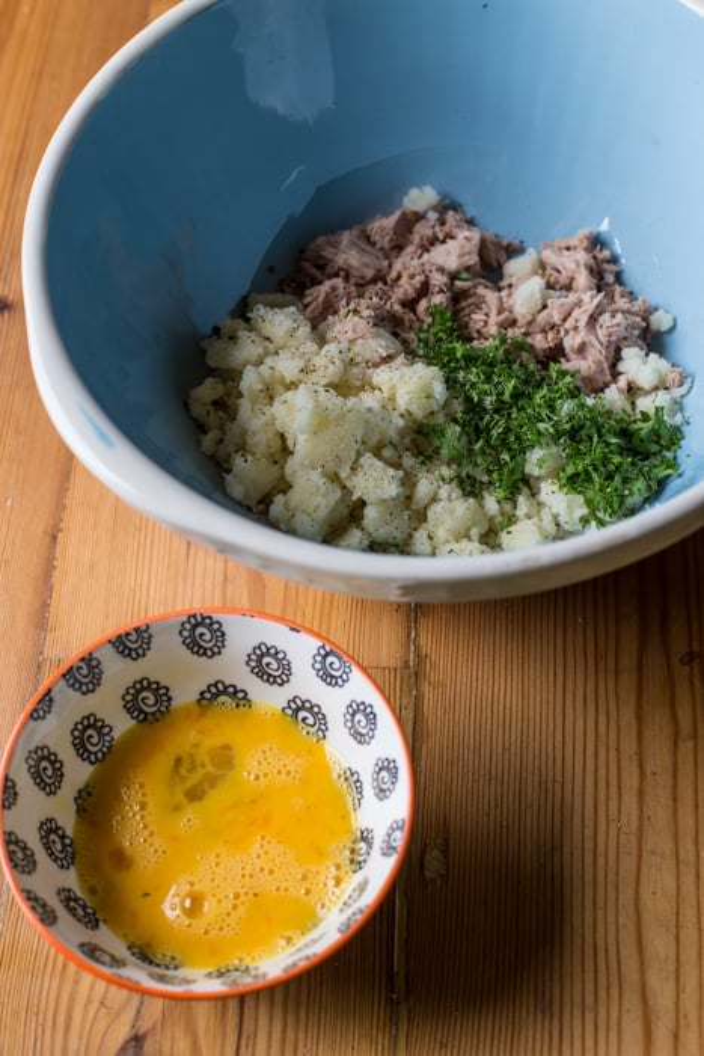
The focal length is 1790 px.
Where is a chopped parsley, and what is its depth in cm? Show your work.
Pixel: (538, 423)
Opposite edges: (415, 353), (662, 480)
Size in the image = √((662 - 415)² + (480 - 353)²) = 278 px
Actual size ≈ 9.3 cm
Depth = focal length · actual size / size in the image = 1790 · 9.3 / 278 = 59.9 cm
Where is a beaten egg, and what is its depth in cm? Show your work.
Pixel: (216, 834)
Opposite edges: (80, 883), (348, 789)
Size in the image = √((348 - 80)² + (883 - 789)²) = 284 px
Actual size ≈ 8.7 cm
Depth = focal length · actual size / size in the image = 1790 · 8.7 / 284 = 54.8 cm
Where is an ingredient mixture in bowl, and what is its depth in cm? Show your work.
Pixel: (442, 391)
Opposite edges: (189, 396), (686, 386)
Size in the image = √((686 - 189)² + (396 - 386)²) = 497 px
Actual size ≈ 16.8 cm
Depth = focal length · actual size / size in the image = 1790 · 16.8 / 497 = 60.5 cm
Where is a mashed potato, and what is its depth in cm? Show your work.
Pixel: (361, 442)
Opposite edges: (193, 392), (582, 510)
Size in the image = √((582 - 193)² + (510 - 392)²) = 407 px
Actual size ≈ 13.4 cm
Depth = focal length · actual size / size in the image = 1790 · 13.4 / 407 = 58.9 cm
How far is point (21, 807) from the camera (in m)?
0.538
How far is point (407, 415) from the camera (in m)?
0.598
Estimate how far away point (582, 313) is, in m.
0.628
